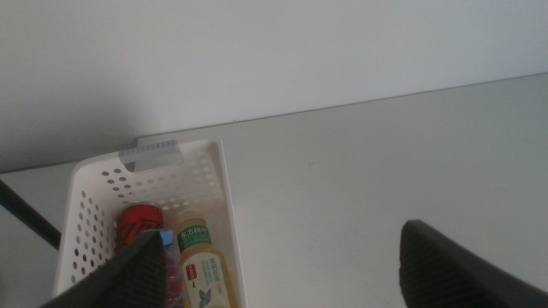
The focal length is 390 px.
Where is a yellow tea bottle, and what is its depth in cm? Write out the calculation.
Position in the image: (202, 269)
Edges: (178, 269), (224, 261)
Apparent size = sqrt((224 - 178)^2 + (269 - 261)^2) = 47 px
True size: about 5.4 cm
Distance from the camera = focal length * true size / apparent size = 390 * 5.4 / 47 = 44.8 cm
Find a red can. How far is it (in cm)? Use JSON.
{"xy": [137, 224], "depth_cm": 51.0}
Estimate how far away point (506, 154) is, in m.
0.581
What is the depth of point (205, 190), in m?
0.537
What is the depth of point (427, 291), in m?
0.101
